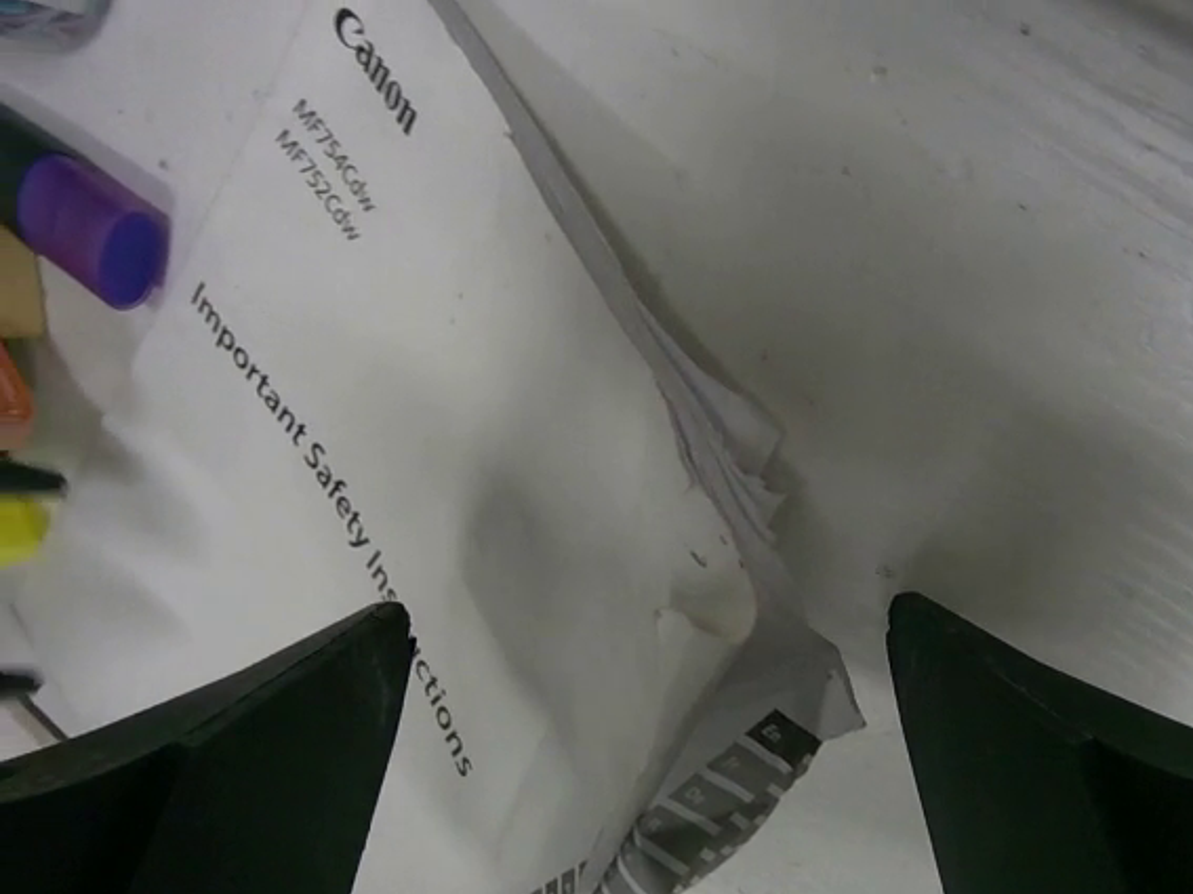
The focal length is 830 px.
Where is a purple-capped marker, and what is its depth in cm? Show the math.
Position in the image: (95, 230)
Edges: (40, 254), (100, 169)
Apparent span = √((100 - 40)² + (254 - 169)²) = 104 px
Actual span ≈ 2.6 cm
Depth = focal length · actual span / apparent span = 830 · 2.6 / 104 = 20.8 cm
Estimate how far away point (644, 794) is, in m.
0.124
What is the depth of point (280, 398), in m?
0.204
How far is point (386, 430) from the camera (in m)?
0.192
